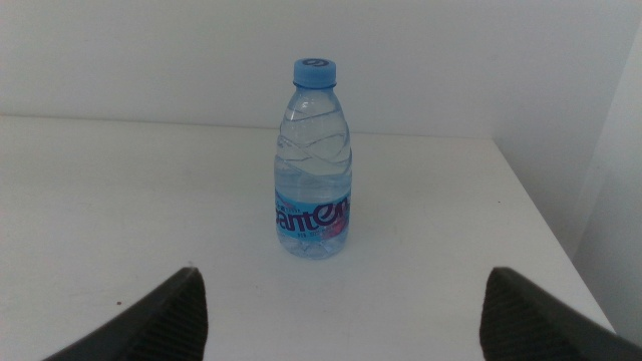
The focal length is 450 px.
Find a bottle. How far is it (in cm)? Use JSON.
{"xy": [313, 159], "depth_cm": 34.3}
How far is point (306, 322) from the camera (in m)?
0.33
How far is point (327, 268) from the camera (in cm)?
38.5
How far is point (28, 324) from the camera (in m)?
0.32
